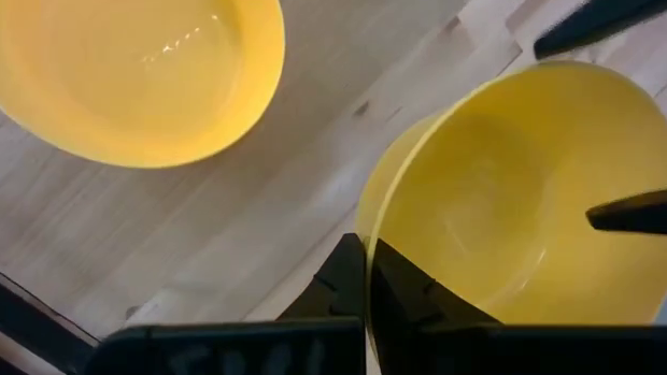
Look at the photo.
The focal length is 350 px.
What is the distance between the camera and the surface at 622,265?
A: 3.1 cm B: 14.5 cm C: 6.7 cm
B: 14.5 cm
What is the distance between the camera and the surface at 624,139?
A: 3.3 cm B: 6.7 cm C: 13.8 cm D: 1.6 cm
C: 13.8 cm
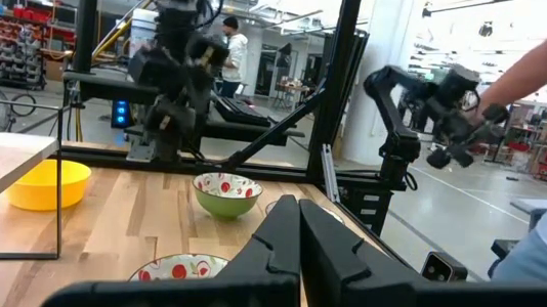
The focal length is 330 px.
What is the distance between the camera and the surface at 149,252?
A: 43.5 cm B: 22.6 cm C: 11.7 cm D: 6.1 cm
A: 43.5 cm
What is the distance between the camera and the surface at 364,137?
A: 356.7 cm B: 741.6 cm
A: 356.7 cm
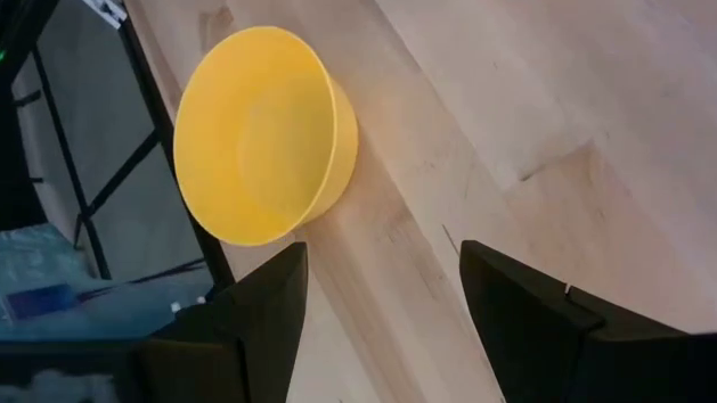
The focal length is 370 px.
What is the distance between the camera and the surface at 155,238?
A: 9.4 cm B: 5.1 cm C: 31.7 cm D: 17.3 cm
C: 31.7 cm
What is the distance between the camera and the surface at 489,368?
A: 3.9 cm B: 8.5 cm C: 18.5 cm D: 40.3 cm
C: 18.5 cm
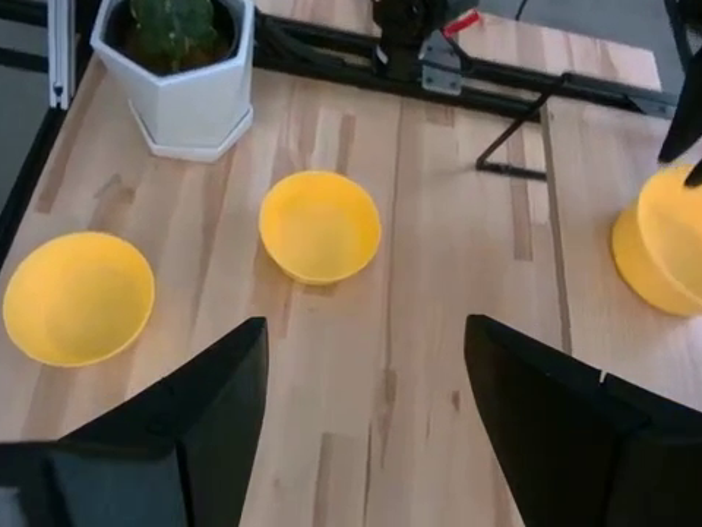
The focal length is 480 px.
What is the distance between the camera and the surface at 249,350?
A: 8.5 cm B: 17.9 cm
A: 8.5 cm
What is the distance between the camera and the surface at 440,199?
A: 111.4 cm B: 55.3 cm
B: 55.3 cm
